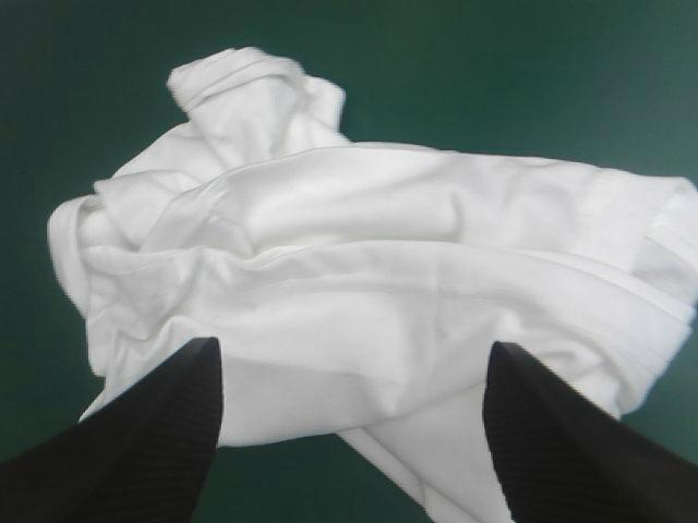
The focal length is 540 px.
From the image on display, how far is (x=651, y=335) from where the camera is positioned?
0.694 ft

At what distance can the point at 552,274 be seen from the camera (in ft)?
0.710

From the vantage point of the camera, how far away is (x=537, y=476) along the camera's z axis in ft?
0.308

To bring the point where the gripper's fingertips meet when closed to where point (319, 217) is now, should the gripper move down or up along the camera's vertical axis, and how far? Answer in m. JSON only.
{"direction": "up", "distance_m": 0.041}

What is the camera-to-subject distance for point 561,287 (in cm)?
21.4

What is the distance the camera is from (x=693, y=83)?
22.9 cm

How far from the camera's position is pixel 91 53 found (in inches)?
15.18

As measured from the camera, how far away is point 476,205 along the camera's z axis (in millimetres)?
236

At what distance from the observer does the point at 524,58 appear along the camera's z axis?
0.260m

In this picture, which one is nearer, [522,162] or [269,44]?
[522,162]

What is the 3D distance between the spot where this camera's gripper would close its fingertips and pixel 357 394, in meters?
0.120

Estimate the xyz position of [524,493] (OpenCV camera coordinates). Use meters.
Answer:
(0.032, 0.047, 0.099)

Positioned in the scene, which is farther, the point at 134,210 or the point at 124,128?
the point at 124,128

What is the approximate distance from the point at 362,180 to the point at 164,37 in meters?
0.198

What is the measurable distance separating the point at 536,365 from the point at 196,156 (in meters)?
0.230

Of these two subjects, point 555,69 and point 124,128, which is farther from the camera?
point 124,128

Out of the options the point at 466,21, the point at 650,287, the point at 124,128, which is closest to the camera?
the point at 650,287

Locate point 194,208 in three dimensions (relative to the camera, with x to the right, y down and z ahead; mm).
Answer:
(-74, -13, 262)

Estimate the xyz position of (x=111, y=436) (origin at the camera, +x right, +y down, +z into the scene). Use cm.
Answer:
(-3.4, 2.9, 7.9)

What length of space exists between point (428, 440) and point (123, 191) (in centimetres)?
19.3

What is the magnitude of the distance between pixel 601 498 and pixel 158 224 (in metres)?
0.238

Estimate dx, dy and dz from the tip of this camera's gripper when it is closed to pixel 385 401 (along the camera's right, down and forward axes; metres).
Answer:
(0.015, 0.039, 0.111)

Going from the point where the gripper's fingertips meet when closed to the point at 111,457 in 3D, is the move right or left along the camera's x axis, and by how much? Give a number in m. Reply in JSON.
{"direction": "left", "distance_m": 0.033}

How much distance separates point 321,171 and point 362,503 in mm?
157

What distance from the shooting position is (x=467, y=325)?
22.7 centimetres

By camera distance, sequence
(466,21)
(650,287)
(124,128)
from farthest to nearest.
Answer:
(124,128)
(466,21)
(650,287)

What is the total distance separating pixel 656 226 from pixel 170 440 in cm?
20.8
